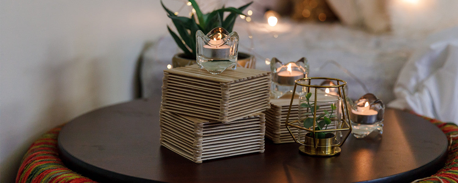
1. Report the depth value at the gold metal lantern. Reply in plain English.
Somewhere near 76.6 cm.
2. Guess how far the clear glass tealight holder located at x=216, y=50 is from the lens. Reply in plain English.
The depth is 76.3 cm.
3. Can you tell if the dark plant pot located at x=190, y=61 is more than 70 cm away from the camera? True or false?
true
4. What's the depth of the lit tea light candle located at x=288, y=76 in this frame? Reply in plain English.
That's 89.3 cm.
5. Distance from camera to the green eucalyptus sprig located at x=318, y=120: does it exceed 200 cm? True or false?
false
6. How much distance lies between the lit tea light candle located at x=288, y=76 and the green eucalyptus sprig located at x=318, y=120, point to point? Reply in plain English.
Around 11.4 cm, point to point.
